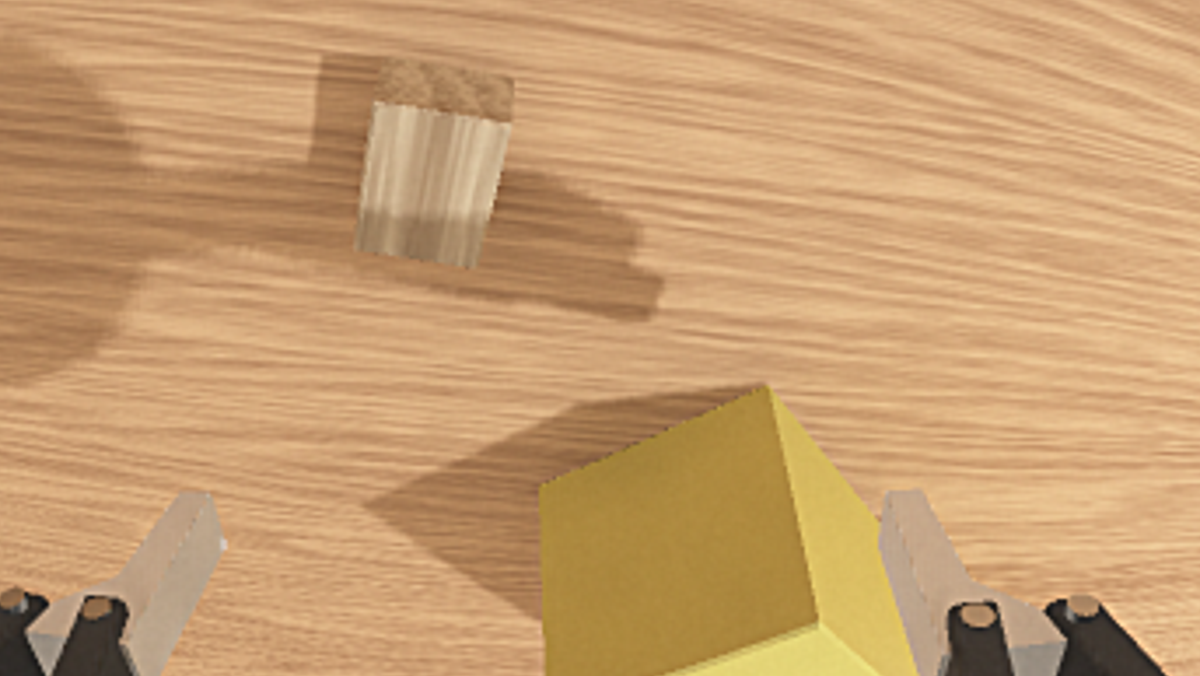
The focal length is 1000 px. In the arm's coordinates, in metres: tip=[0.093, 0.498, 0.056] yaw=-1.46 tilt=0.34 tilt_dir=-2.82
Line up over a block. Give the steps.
Block: at (432, 162)
Going straight down, the gripper lands at: (535, 305)
Offset right in the picture ≈ -0.012 m
Offset up in the picture ≈ 0.045 m
Picture right, in the arm's axes = (cos(yaw), sin(yaw)) = (cos(-1.46), sin(-1.46)) = (0.111, -0.994)
Picture up, in the arm's axes = (-sin(yaw), cos(yaw)) = (0.994, 0.111)
Move = offset right × picture right + offset up × picture up = -0.012 × (0.111, -0.994) + 0.045 × (0.994, 0.111) = (0.043, 0.017) m
Goal = tip + move = (0.093, 0.498) + (0.043, 0.017) = (0.136, 0.515) m
Length of the move = √(0.043² + 0.017²) = 0.046 m
Lined up before the move (within 0.02 m)? 0.046 ≥ 0.02, so no
